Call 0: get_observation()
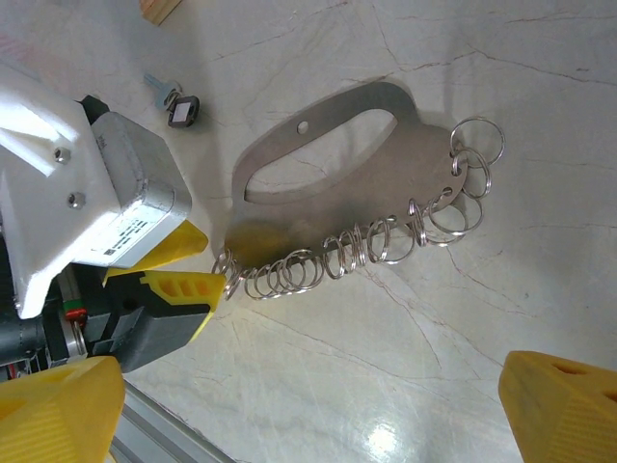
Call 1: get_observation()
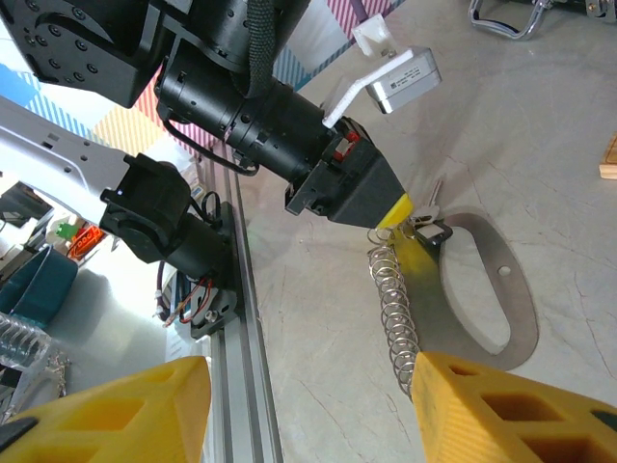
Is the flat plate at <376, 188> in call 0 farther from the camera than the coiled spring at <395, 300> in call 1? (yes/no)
no
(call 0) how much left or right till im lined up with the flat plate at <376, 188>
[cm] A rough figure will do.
3 centimetres to the right
